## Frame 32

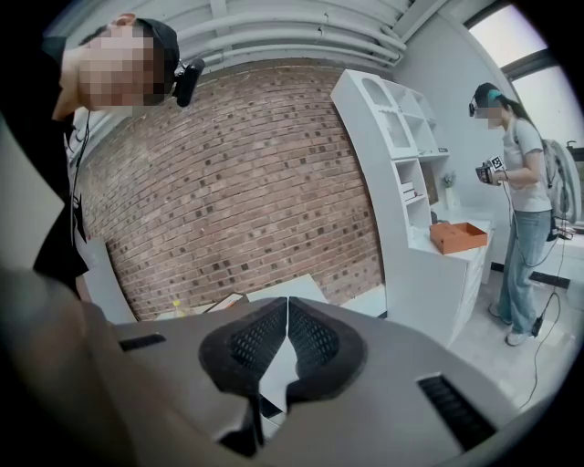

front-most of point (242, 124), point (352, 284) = Point (242, 124).
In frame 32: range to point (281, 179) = 33 inches.
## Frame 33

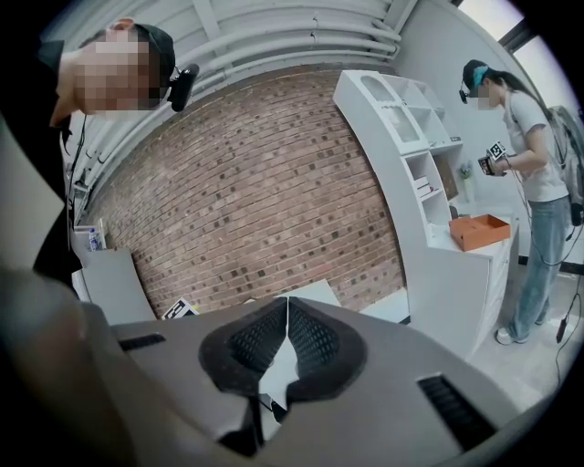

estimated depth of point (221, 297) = 34 inches.
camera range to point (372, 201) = 34 inches.
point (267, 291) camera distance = 34 inches.
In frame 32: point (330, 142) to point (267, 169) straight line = 20 inches.
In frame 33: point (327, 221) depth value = 34 inches.
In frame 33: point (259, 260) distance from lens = 34 inches.
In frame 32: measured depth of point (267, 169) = 32 inches.
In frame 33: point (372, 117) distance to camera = 23 inches.
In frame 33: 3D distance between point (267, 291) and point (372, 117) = 50 inches.
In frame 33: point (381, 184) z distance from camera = 31 inches.
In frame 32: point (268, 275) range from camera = 34 inches.
